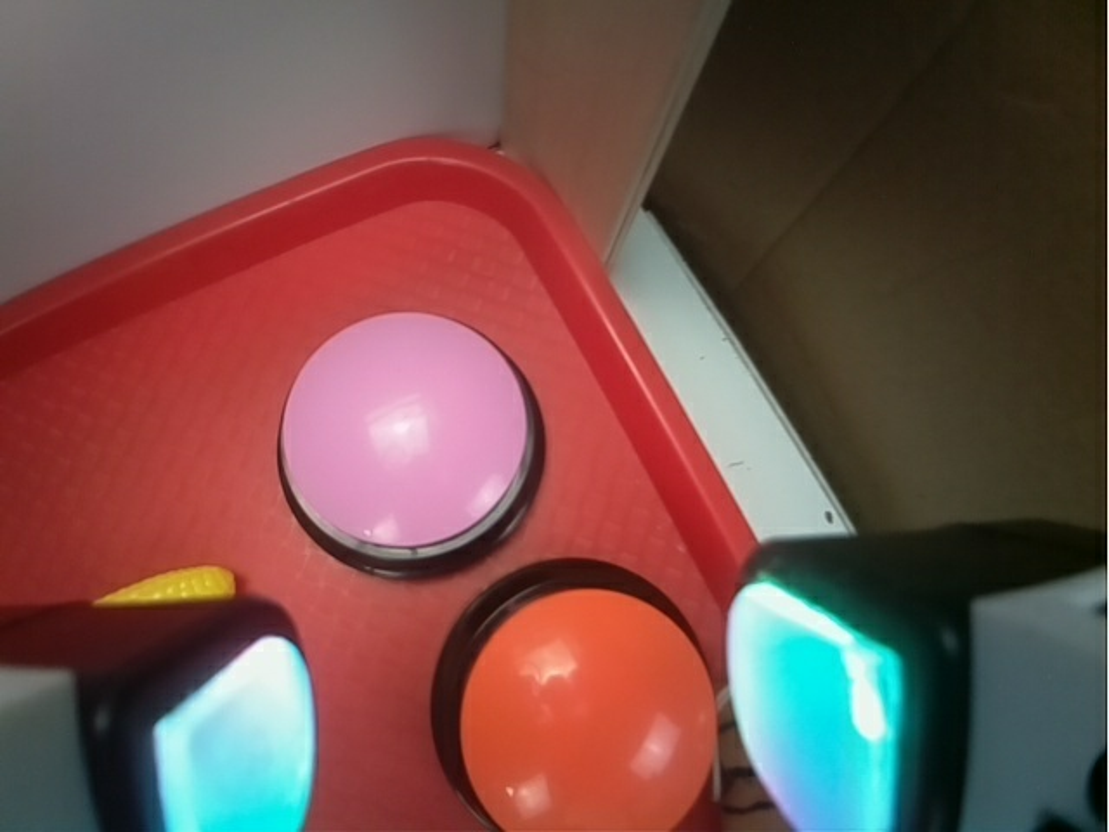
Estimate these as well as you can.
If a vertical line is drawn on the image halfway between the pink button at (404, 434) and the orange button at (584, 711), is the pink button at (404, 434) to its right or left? Left.
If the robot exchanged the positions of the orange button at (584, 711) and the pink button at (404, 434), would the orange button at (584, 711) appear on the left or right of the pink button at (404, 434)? Left.
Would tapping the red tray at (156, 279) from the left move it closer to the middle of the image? Yes.
